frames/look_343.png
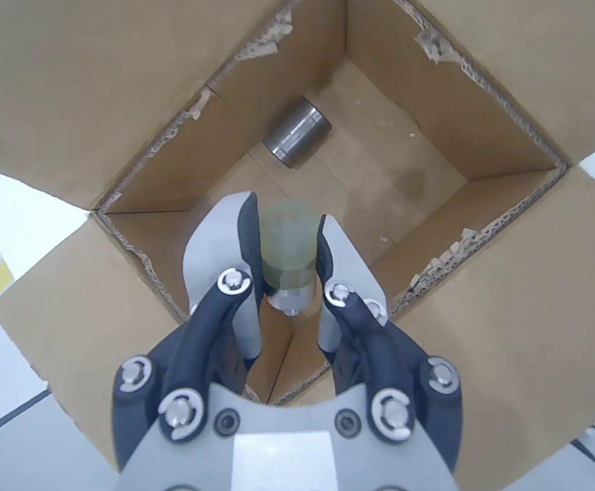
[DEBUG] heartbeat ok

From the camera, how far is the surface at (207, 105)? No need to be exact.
Somewhere near 23 cm.

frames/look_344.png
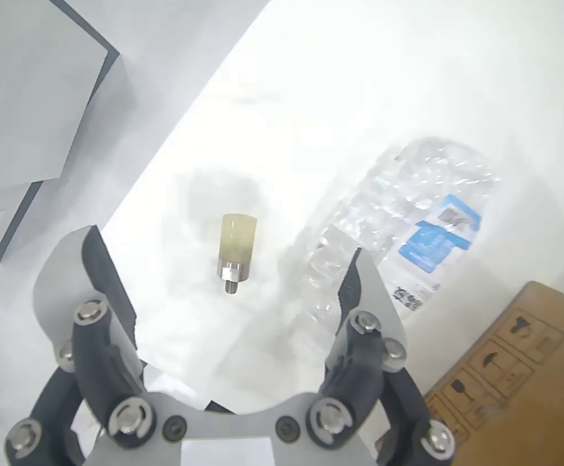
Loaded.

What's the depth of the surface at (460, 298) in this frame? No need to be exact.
It's 27 cm away.

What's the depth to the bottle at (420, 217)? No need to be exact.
18 cm, roughly.

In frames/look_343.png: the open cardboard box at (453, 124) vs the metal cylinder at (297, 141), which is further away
That would be the metal cylinder.

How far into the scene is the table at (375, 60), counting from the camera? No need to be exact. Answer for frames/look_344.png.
The camera is 20 cm from the table at (375, 60).

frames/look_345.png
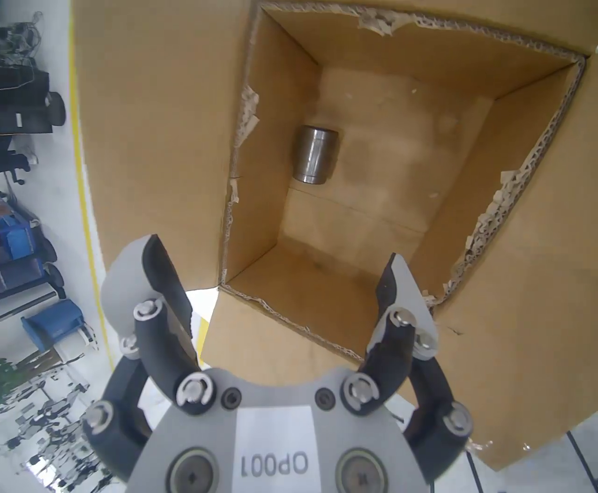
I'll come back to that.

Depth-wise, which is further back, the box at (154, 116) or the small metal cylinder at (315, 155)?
Farther: the small metal cylinder

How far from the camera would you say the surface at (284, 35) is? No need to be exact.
It's about 20 cm away.

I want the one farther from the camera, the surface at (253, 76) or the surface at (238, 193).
It's the surface at (238, 193).

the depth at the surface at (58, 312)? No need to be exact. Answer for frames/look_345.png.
Estimated at 274 cm.

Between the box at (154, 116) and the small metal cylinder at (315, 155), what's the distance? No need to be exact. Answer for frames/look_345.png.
I'd say 19 cm.

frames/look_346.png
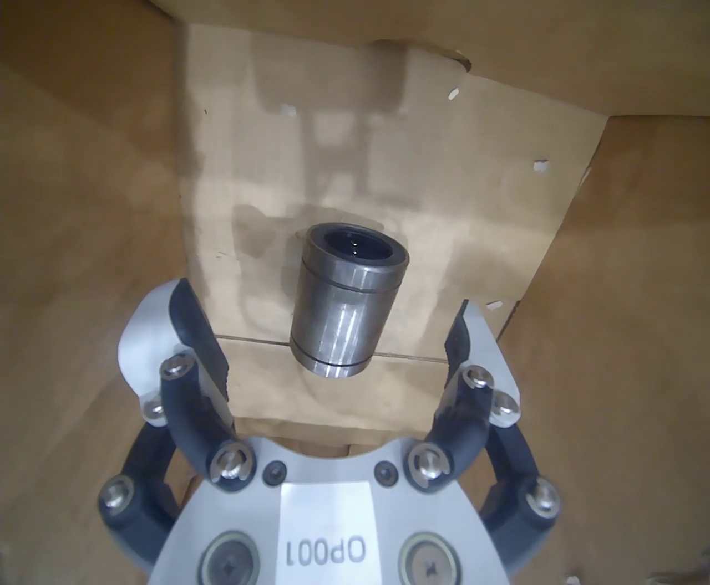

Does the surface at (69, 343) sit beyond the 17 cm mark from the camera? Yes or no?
no

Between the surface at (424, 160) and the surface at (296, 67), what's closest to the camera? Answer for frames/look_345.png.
It's the surface at (296, 67).

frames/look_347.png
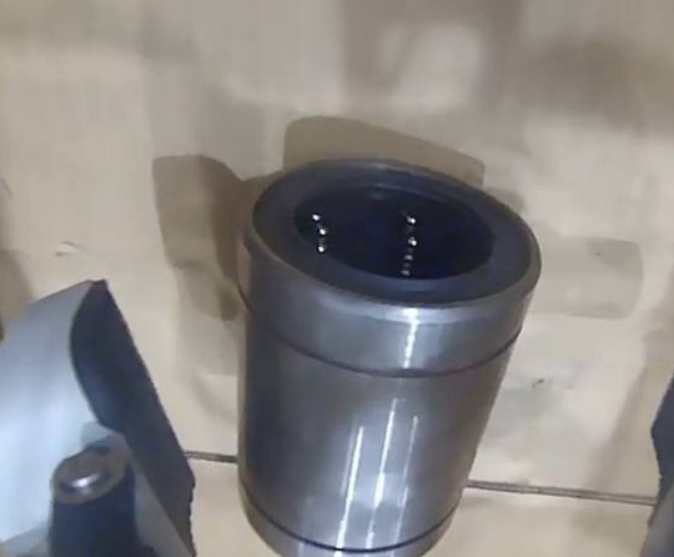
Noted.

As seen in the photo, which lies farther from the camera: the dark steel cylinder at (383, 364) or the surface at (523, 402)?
the surface at (523, 402)

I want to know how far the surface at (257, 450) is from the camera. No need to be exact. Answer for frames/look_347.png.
Somewhere near 11 cm.

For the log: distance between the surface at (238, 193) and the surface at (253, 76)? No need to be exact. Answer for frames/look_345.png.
Straight line: 11 cm.

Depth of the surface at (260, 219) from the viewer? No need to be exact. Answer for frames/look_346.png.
Maybe 15 cm.

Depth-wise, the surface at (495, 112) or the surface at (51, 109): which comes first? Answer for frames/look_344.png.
It's the surface at (495, 112).

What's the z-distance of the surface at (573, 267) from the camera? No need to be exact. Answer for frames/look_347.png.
13 cm or so.

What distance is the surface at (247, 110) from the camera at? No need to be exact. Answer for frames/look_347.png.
13 cm.

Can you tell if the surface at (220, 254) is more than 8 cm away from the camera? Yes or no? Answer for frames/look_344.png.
yes

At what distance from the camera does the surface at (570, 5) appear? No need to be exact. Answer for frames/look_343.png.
Its depth is about 14 cm.

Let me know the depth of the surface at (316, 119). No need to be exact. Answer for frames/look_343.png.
Somewhere near 31 cm.

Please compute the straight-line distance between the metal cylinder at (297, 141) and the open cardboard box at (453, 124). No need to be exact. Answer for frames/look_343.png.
I'd say 16 cm.

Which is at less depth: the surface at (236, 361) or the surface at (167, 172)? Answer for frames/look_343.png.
That would be the surface at (236, 361).

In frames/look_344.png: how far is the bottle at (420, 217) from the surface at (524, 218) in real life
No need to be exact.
The distance is about 15 cm.

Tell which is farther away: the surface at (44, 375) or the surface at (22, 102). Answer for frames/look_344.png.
The surface at (44, 375), I'd say.

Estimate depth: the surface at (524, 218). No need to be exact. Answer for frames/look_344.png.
26 cm, roughly.

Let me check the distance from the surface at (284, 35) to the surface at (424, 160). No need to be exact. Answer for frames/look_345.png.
Around 22 cm.

